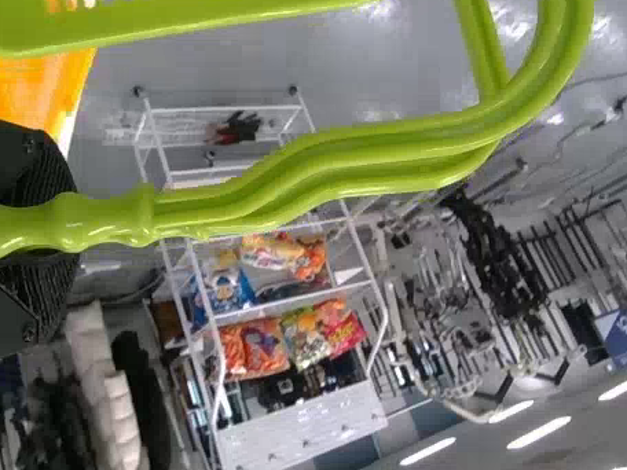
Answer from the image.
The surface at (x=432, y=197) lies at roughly 436.4 centimetres from the camera.
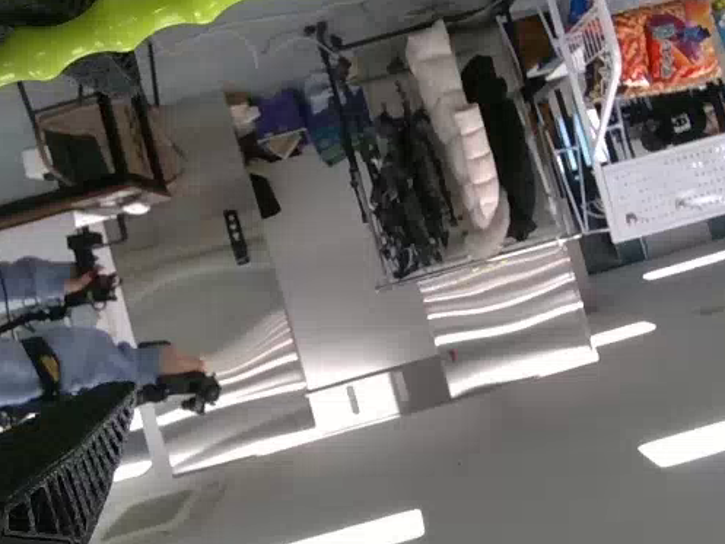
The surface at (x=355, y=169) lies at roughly 350.3 centimetres from the camera.
